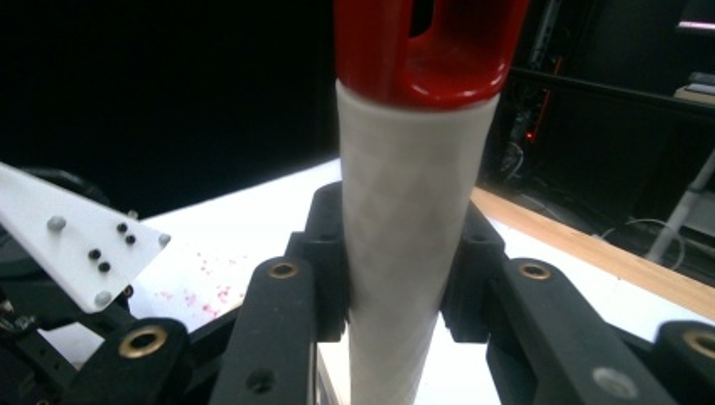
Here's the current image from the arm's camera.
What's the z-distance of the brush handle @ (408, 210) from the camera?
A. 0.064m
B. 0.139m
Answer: A
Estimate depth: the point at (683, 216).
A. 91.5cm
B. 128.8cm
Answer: B
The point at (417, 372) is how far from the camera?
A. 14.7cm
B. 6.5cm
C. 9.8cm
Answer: C
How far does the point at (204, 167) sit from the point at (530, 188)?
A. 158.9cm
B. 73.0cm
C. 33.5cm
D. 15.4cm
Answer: A
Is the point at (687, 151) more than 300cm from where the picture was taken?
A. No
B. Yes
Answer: A
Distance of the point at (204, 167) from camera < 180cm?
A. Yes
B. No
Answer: A
